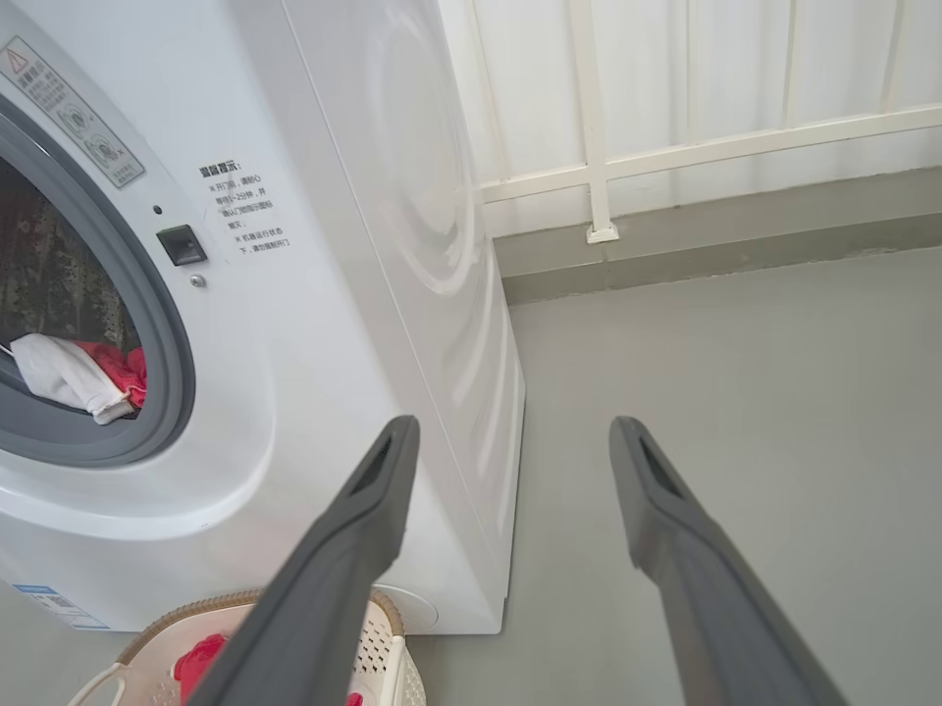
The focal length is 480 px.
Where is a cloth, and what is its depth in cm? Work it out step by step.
Location: (65, 378)
Edge pixels: (60, 402), (84, 350)
Apparent size = √((84 − 60)² + (402 − 350)²) = 57 px
Real size ≈ 5.6 cm
Depth = focal length × real size / apparent size = 480 × 5.6 / 57 = 47.2 cm
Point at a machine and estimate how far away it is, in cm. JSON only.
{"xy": [174, 173], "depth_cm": 23.7}
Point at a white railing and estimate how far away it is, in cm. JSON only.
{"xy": [527, 182], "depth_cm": 103.1}
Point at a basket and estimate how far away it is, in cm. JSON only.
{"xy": [161, 650], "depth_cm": 45.6}
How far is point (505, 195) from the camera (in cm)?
105.1
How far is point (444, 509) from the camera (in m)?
0.38
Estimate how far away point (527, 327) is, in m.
1.00
